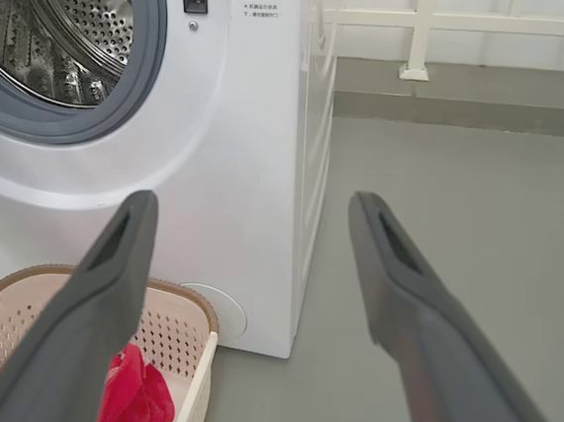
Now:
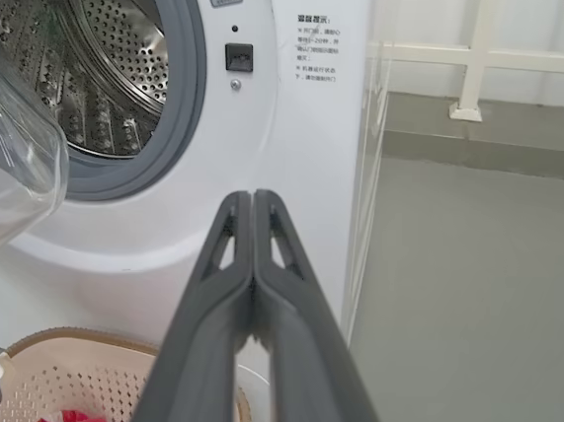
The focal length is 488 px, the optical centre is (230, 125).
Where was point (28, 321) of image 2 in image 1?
[9, 268]
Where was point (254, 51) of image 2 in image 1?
out of view
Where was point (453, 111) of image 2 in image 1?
[402, 72]
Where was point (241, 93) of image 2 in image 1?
[198, 32]
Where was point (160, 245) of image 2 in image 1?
[126, 182]
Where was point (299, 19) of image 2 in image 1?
out of view
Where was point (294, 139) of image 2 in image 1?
[245, 71]
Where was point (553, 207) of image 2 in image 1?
[492, 154]
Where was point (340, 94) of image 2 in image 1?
[282, 27]
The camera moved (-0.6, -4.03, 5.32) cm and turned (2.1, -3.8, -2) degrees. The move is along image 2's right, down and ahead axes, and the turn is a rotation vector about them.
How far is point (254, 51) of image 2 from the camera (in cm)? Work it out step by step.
In image 1: out of view, so can't triangulate
Estimated depth ~ 36.1 cm
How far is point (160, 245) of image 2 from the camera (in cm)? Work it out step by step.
In image 1: (126, 182)
Lens distortion: small
Corrected for the turn = (126, 182) rotated by (-2.1, 3.8, 2) degrees = (157, 196)
Shift in y = 196 - 245 = -49 px
Pixels from centre = 196 - 125 = 71 px
Depth = (focal length * move down - pixels from centre * move ahead) / shift = (488 * (-4.03) - 71 * 5.32) / (-49) = (-1966.64 - 377.72) / (-49) = -2344.36 / (-49) = 47.8 cm
